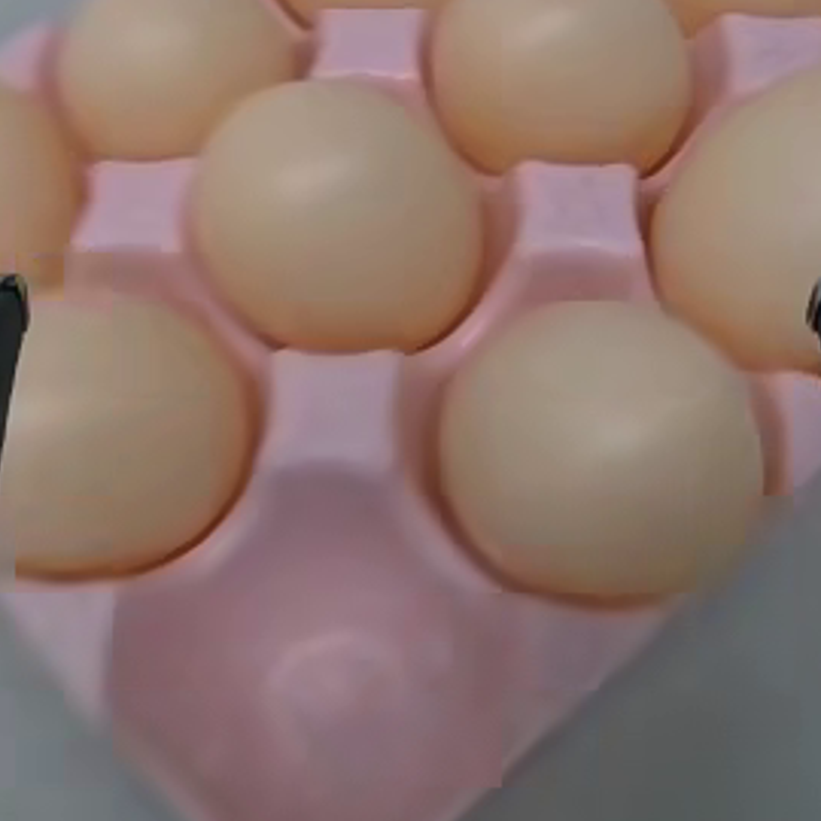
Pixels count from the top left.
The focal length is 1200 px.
Would the egg located at (x=339, y=208) make it through a 70 mm-wide passage? Yes or no?
Yes
Find the depth of the egg located at (x=339, y=208). Roughly is fine. Reply in plain English.
I'd say 159 mm.
